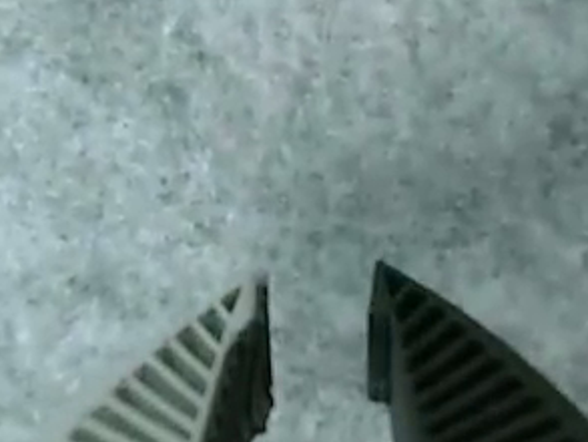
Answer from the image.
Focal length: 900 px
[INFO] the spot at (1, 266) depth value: 13.6 cm.
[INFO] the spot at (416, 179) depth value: 13.1 cm.
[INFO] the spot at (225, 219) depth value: 13.3 cm.
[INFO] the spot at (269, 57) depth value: 12.7 cm.
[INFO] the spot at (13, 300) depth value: 13.7 cm.
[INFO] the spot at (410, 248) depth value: 13.3 cm.
